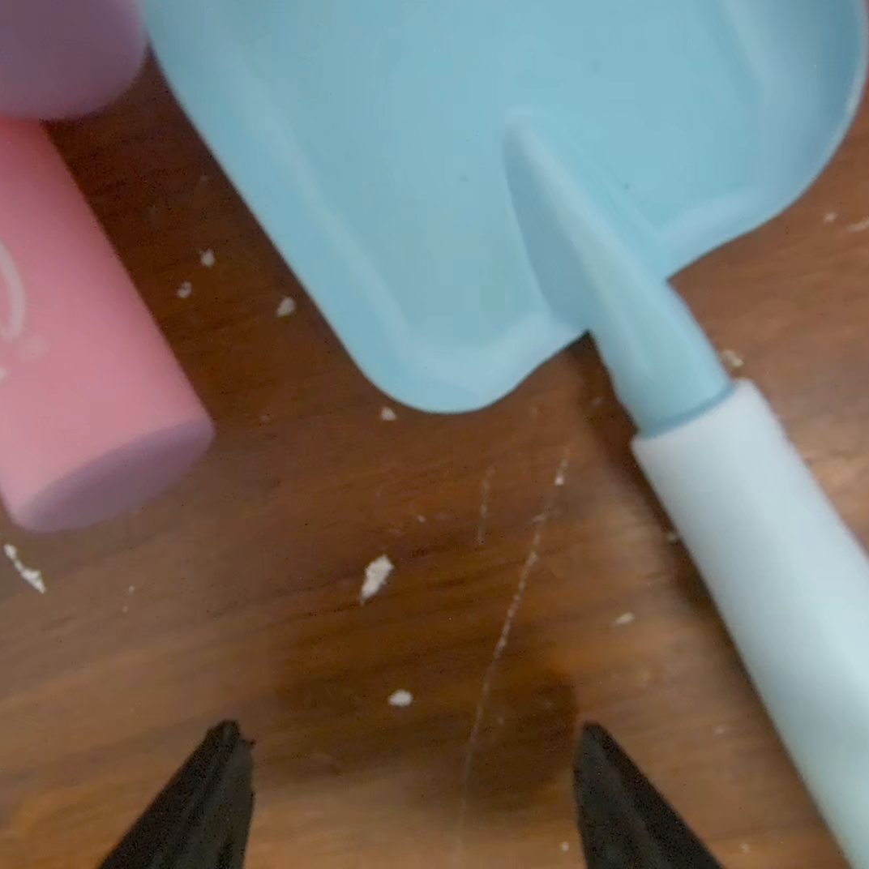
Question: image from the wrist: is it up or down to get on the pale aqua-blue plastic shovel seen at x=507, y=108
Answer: up

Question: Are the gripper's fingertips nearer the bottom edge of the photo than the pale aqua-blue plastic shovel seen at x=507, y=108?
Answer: yes

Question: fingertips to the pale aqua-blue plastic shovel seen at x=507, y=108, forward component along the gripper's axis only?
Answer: 2.6 centimeters

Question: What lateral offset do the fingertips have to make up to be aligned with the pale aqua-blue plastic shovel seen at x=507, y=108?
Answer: 1.5 centimeters to the right

